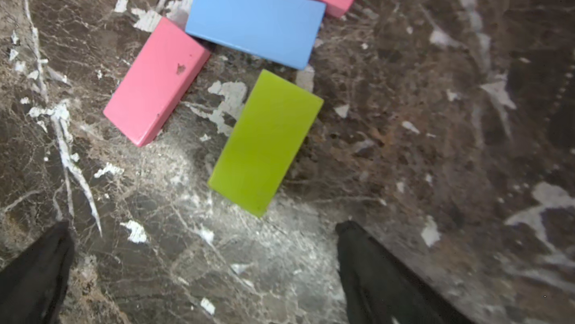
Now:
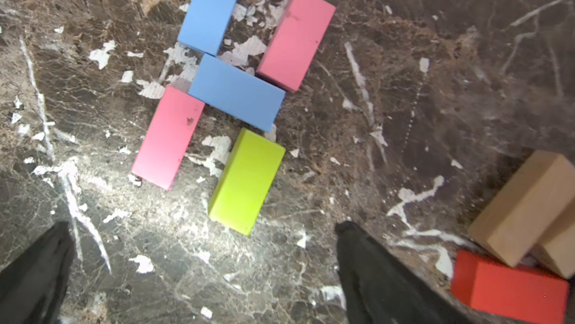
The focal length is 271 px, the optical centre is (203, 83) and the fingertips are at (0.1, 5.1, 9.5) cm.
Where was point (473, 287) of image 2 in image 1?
out of view
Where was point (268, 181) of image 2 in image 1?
[293, 148]
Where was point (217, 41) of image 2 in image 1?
out of view
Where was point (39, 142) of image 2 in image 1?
[33, 82]
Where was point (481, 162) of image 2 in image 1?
out of view
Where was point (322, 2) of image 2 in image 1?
out of view
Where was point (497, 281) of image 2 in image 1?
out of view
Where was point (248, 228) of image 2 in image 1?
[263, 209]
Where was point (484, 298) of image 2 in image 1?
out of view
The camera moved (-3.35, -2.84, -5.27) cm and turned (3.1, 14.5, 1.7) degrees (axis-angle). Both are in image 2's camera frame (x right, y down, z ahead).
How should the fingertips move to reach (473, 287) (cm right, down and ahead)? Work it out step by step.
Match in image 1: out of view, so can't triangulate
Depth ~ 17.9 cm
Right of the camera ~ 18.0 cm
Down from the camera ~ 12.6 cm
Offset = (right, down, depth) - fingertips = (18.0, 12.6, 17.9) - (0.1, 5.1, 9.5) = (17.9, 7.5, 8.4) cm
Would closing now pinch that exact spot? no
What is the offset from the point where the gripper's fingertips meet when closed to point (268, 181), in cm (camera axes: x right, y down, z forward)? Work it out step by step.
Match in image 1: (293, 148)
Lens distortion: small
Corrected for the turn = (293, 148) rotated by (-3.1, -14.5, -1.7) degrees = (224, 158)
Parallax in x = 224 - 268 = -44 px
Pixels from centre = 224 - 203 = 21 px
Depth = (focal length * move right - pixels from centre * move ahead) / parallax = (271 * (-3.35) - 21 * (-5.27)) / (-44) = (-907.85 - (-110.67)) / (-44) = -797.18 / (-44) = 18.1 cm
Right of the camera ~ 4.4 cm
Down from the camera ~ 6.1 cm
Offset = (right, down, depth) - fingertips = (4.4, 6.1, 18.1) - (0.1, 5.1, 9.5) = (4.3, 1.0, 8.6) cm
Would closing now pinch that exact spot? no
